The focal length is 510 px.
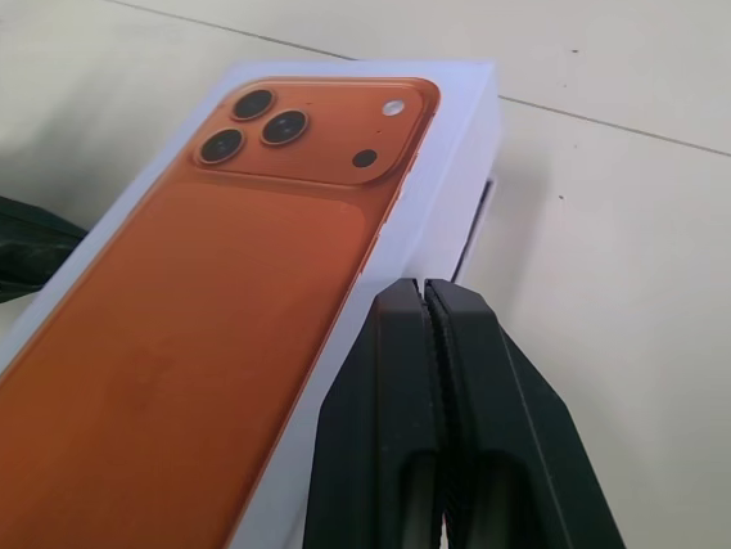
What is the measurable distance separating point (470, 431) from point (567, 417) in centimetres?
1.4

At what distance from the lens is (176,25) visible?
256 millimetres

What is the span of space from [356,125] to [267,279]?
0.050 meters

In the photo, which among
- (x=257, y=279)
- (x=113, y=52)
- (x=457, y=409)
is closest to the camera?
(x=457, y=409)

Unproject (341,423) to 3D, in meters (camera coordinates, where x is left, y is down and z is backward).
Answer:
(0.003, 0.018, -0.062)

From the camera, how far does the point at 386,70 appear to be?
142 mm

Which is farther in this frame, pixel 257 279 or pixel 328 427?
pixel 257 279

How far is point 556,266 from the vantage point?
0.527ft

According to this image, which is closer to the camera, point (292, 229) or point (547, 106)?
point (292, 229)

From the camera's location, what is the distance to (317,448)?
0.060 metres

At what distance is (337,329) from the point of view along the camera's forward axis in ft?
0.321

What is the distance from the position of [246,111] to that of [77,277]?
0.066 m

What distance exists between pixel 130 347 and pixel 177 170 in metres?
0.057

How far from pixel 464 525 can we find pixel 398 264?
52mm

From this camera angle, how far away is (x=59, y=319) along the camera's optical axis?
12.3cm

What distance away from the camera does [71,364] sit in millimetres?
114

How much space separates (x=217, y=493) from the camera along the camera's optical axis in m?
0.086

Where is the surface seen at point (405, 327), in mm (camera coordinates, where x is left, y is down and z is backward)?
(-6, 8, -74)

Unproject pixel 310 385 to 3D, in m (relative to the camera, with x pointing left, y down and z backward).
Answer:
(0.010, 0.020, -0.092)

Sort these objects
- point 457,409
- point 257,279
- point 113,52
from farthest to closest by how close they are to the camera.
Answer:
1. point 113,52
2. point 257,279
3. point 457,409

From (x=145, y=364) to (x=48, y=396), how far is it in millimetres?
24

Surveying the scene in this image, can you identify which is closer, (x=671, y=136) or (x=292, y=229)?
(x=292, y=229)

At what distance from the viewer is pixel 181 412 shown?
3.82 inches
